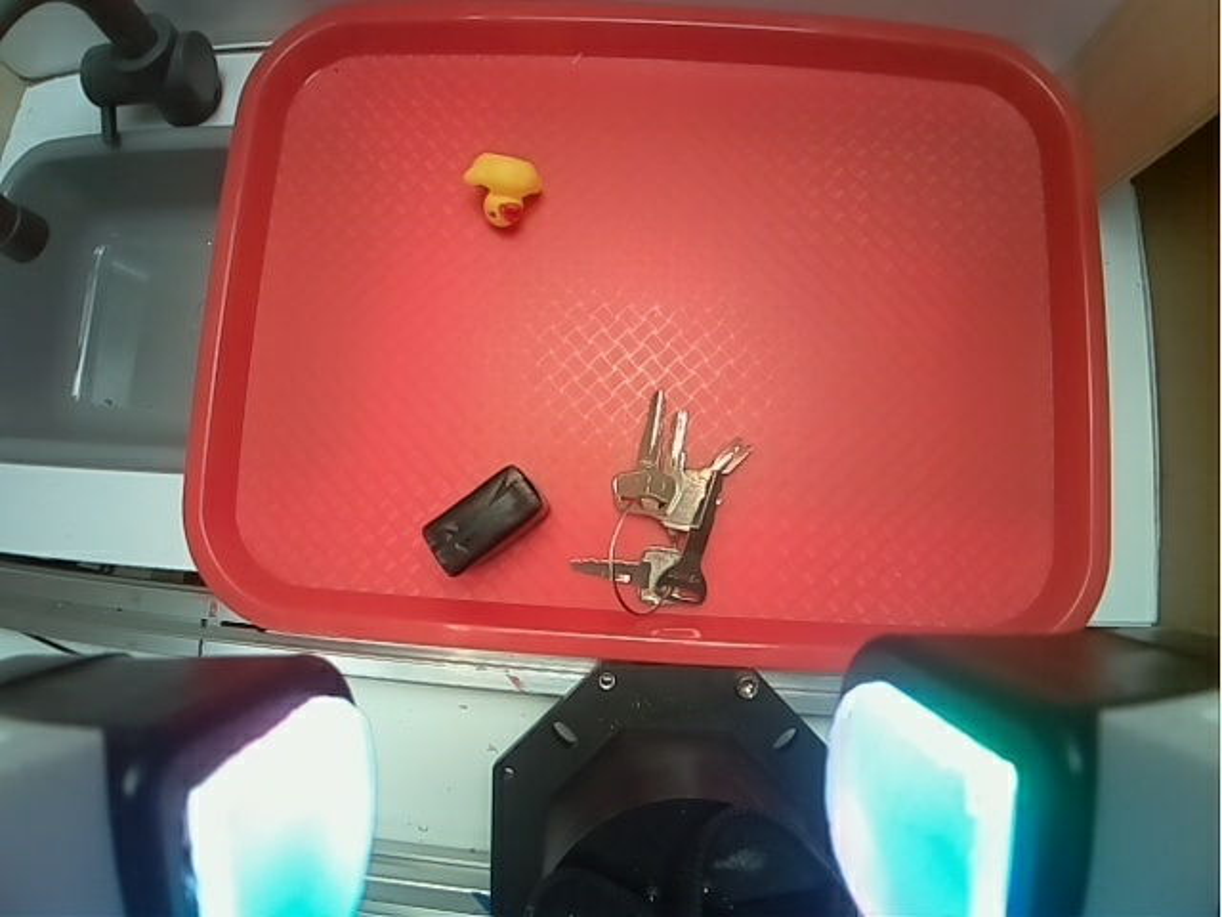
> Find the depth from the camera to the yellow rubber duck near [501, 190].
27.7 centimetres.
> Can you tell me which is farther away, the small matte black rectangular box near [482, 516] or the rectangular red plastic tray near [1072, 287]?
The rectangular red plastic tray.
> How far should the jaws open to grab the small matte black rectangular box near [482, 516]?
2.3 centimetres.
